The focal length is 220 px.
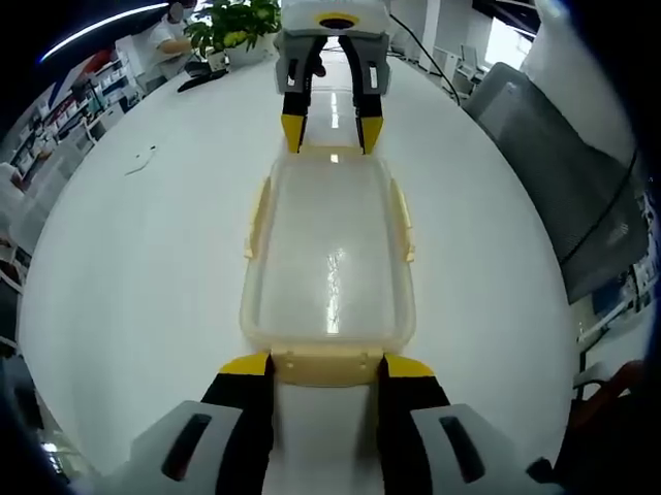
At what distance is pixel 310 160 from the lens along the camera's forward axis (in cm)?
19.7

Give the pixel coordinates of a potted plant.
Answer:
[235,23]

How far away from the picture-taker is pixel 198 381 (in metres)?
0.115

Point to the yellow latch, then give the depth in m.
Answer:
[326, 363], 0.107 m

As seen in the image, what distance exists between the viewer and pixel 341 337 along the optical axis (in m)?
0.128

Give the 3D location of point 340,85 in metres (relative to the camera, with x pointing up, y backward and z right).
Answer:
(0.332, -0.328, 0.026)

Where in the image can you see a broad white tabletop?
(135, 269)

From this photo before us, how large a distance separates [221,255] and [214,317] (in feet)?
0.162

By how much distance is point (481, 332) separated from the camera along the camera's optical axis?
128 mm

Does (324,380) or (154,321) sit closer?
(324,380)

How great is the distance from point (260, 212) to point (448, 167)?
0.690 ft

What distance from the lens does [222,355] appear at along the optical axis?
12.5cm

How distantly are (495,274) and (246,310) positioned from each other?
0.667ft

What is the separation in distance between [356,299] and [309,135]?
0.649 feet

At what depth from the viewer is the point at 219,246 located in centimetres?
16.3

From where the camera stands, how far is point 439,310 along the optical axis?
0.454 feet

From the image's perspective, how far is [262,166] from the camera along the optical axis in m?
0.206

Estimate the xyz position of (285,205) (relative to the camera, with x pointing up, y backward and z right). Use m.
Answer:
(0.040, -0.171, -0.033)

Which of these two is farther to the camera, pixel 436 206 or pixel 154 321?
pixel 436 206

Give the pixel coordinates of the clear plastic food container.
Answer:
[328,263]

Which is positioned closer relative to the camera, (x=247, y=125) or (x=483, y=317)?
(x=483, y=317)
